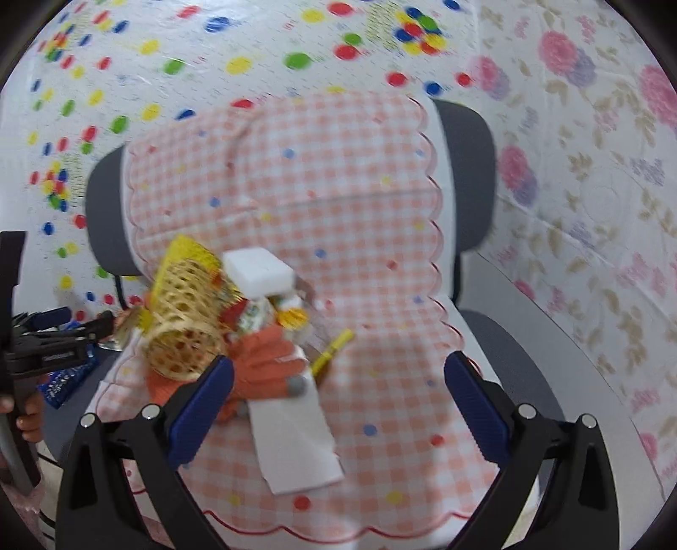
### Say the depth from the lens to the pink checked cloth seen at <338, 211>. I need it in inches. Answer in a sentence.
The pink checked cloth seen at <338, 211> appears at a camera distance of 14.8in.

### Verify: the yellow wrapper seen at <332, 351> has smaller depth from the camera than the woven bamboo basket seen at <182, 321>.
No.

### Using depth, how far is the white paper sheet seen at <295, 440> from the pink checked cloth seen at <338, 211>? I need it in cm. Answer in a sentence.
The straight-line distance between the white paper sheet seen at <295, 440> and the pink checked cloth seen at <338, 211> is 30.7cm.

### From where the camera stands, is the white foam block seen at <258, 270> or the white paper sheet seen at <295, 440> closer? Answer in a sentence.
For the white foam block seen at <258, 270> versus the white paper sheet seen at <295, 440>, closer to the camera is the white paper sheet.

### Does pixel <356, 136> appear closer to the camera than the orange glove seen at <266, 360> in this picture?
No.

